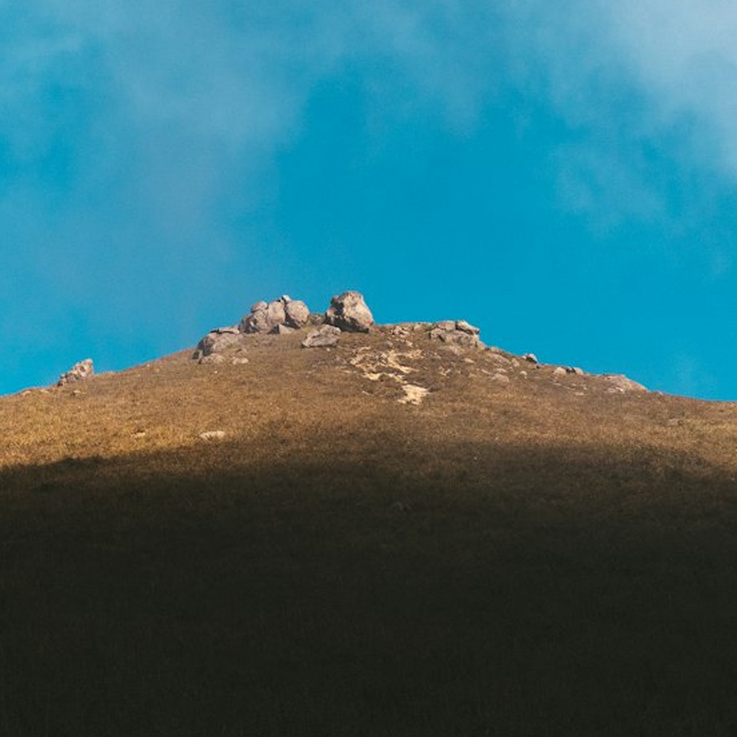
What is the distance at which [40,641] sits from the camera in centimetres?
1190

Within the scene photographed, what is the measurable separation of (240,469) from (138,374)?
114 feet

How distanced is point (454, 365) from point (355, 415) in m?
18.8

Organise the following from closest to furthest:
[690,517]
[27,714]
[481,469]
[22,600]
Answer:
[27,714]
[22,600]
[690,517]
[481,469]

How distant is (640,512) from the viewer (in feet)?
87.5

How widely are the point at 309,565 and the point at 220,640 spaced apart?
708 centimetres

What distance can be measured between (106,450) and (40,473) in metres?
5.57

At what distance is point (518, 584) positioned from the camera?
741 inches

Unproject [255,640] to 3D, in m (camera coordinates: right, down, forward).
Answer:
(-1.83, 4.33, 13.27)

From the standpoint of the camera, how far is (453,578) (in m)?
19.4

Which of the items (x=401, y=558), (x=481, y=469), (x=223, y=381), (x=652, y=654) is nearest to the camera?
(x=652, y=654)

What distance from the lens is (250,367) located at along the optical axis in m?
58.3

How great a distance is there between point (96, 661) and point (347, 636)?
172 inches

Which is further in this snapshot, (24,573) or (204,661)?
(24,573)

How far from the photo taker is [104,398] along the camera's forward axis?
5245cm

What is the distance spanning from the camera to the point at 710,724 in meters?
9.32

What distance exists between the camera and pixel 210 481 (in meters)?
29.3

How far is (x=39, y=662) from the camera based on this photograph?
10623 mm

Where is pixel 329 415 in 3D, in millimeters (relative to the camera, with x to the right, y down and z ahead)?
(-2139, 2467, 42743)

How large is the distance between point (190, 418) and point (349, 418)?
8.66 m

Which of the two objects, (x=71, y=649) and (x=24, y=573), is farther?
(x=24, y=573)

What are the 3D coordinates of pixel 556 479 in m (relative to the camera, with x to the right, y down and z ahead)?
(6.82, 4.05, 30.57)
